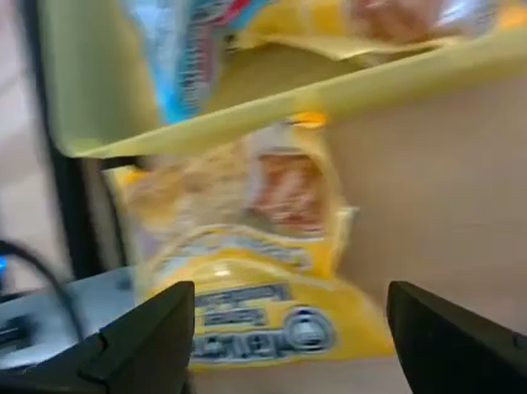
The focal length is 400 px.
To line the gripper up with the packet @ column 238, row 212, it needs to move 0.018m left.
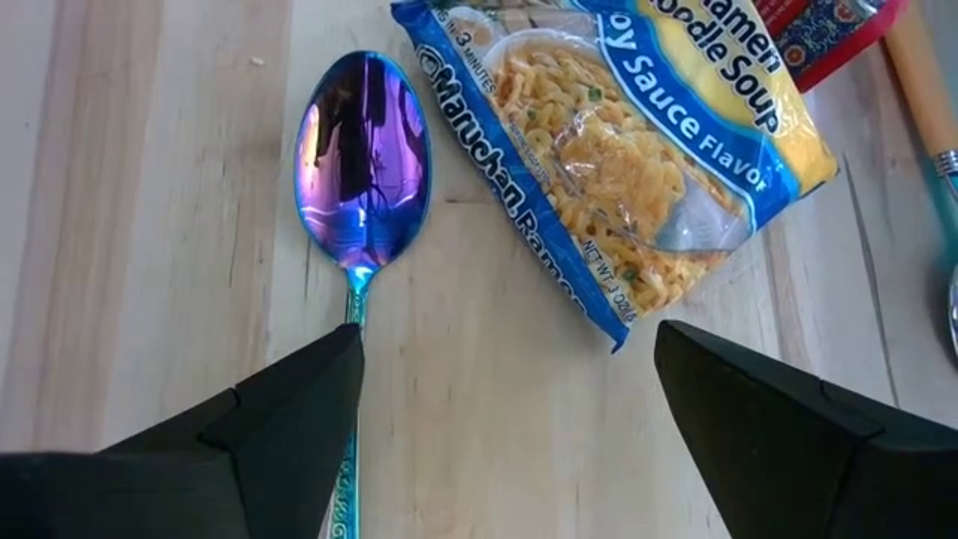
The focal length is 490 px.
To line the gripper up with the iridescent purple spoon, it needs to move 0.044m left.
